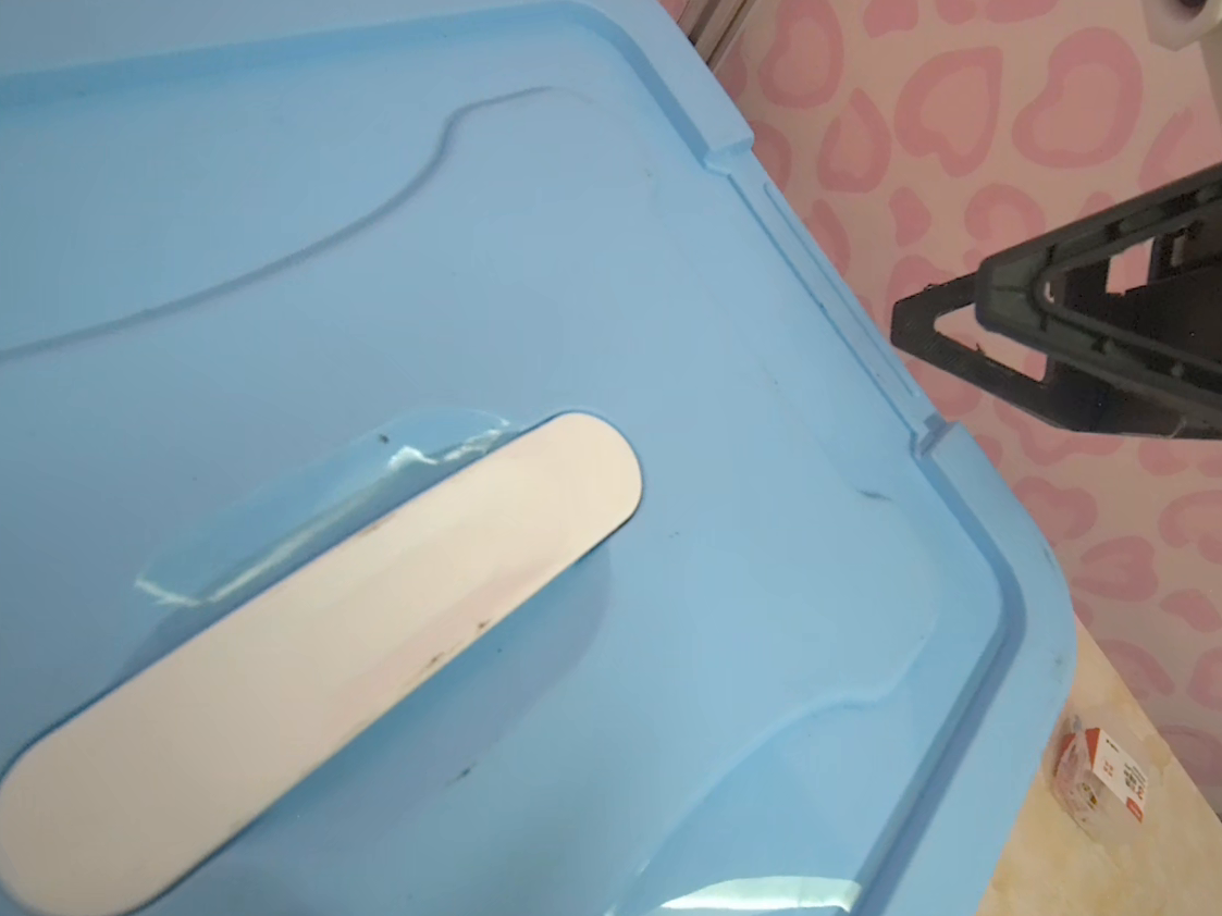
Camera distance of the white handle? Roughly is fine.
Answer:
That's 11 centimetres.
